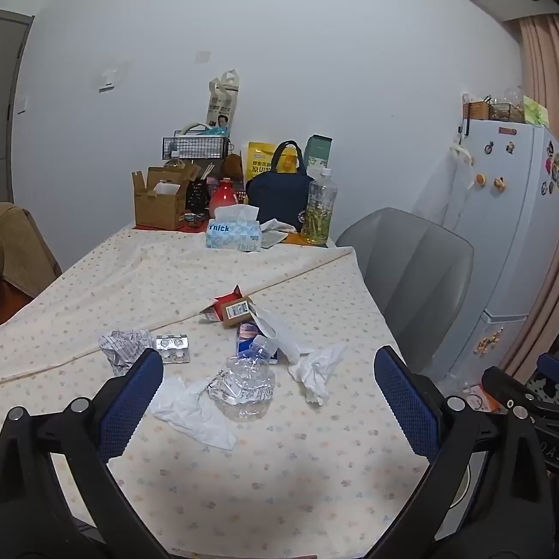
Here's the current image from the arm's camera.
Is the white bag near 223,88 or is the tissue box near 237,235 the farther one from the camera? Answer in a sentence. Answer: Of the two, the white bag near 223,88 and the tissue box near 237,235, the farther is the white bag.
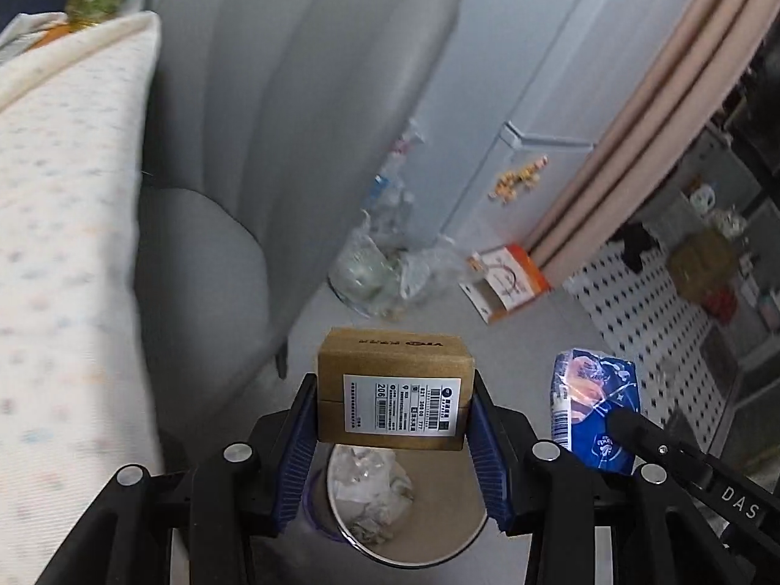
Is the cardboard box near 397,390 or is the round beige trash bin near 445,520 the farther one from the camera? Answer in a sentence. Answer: Of the two, the cardboard box near 397,390 and the round beige trash bin near 445,520, the farther is the round beige trash bin.
